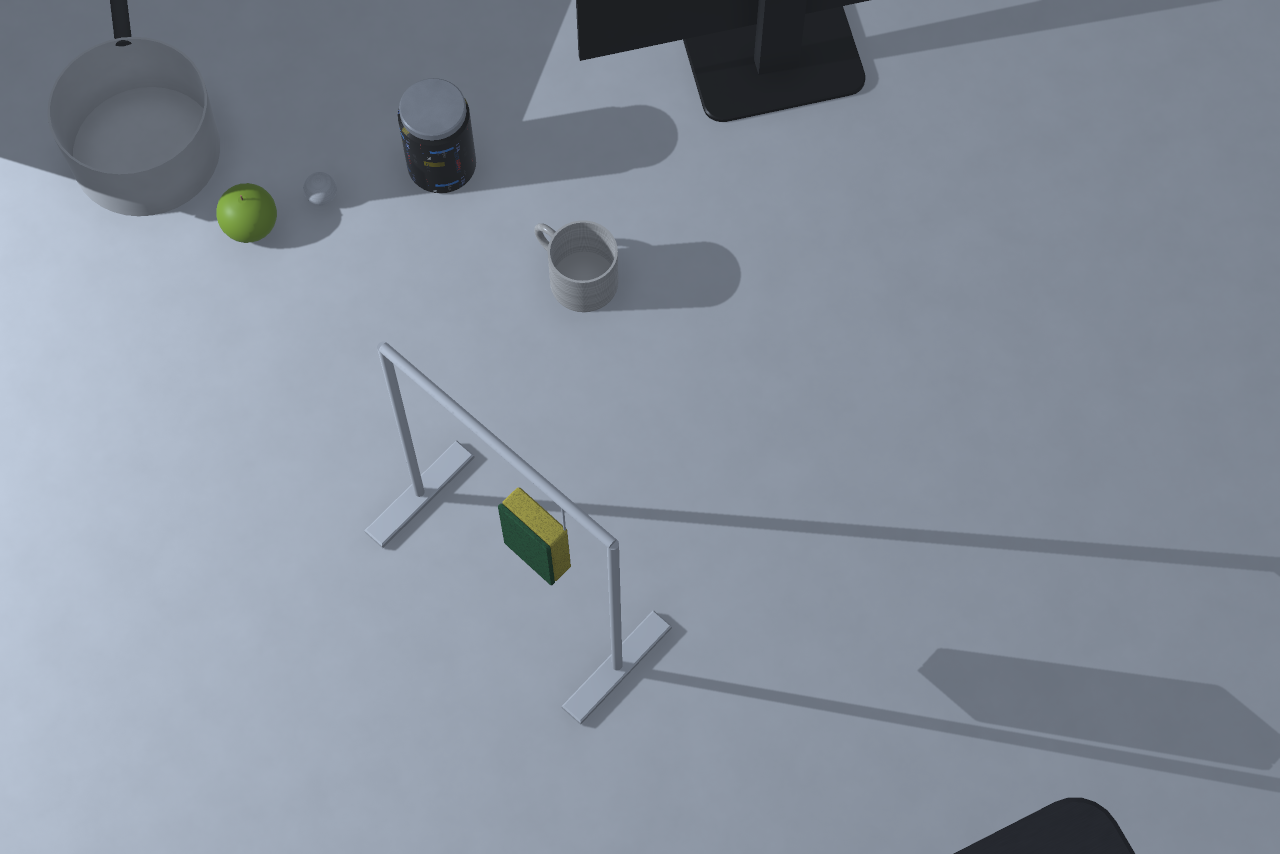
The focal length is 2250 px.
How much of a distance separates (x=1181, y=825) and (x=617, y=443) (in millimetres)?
806

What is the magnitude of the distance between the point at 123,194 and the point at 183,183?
0.250 feet

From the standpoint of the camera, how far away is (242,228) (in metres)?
2.830

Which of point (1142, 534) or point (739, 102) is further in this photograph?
point (739, 102)

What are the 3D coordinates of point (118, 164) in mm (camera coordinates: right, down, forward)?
(-677, -341, 2923)

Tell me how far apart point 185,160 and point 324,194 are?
0.178m

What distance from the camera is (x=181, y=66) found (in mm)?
2893

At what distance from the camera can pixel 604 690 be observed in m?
2.638

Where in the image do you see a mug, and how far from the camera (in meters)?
(581,264), 2.865 meters

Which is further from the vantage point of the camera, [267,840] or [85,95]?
[85,95]

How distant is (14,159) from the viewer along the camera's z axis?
2931 millimetres

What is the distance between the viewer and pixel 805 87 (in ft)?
9.712

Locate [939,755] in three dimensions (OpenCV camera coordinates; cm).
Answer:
(34.9, 38.2, 262.0)

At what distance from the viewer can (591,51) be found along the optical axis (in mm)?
2868

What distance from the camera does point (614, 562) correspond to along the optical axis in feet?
7.542

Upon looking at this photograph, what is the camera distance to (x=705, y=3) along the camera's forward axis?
283.0cm

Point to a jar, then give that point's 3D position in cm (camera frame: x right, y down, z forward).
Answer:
(437,135), at (-25.0, -36.0, 277.7)

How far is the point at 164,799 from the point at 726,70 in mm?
1178
